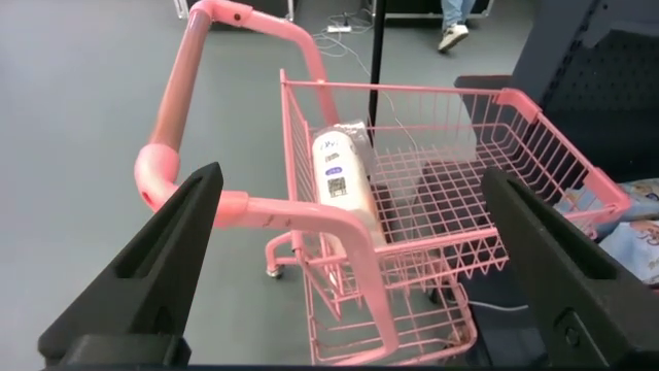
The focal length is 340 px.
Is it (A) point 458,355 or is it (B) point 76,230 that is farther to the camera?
(B) point 76,230

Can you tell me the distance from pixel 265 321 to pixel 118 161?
39.99 inches

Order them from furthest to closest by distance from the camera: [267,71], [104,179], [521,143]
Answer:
[267,71] > [104,179] > [521,143]

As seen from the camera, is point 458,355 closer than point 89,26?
Yes

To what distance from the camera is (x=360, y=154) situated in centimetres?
60.8

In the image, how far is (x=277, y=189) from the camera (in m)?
1.44

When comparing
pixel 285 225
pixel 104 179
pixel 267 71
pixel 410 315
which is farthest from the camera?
pixel 267 71

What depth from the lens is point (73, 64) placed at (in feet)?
6.66

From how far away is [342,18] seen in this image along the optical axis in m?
2.58

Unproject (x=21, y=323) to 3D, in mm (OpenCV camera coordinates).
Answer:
(-939, 407, 1069)

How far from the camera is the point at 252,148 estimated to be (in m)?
1.59

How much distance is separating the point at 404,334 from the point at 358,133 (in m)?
0.66

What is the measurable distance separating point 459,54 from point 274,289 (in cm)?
194.8

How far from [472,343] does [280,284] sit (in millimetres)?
589

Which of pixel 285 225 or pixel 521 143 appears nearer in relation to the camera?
pixel 285 225

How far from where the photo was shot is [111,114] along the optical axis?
5.680 feet

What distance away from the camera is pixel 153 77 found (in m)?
1.96

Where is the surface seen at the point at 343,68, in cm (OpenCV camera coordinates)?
(11.1, -75.3, 209.8)

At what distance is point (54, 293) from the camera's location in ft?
3.71

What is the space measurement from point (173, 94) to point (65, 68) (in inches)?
87.15

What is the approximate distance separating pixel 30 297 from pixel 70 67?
149.2 centimetres

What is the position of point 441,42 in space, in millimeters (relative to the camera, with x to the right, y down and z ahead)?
(753, -963, 2208)

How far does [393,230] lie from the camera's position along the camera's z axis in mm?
1260
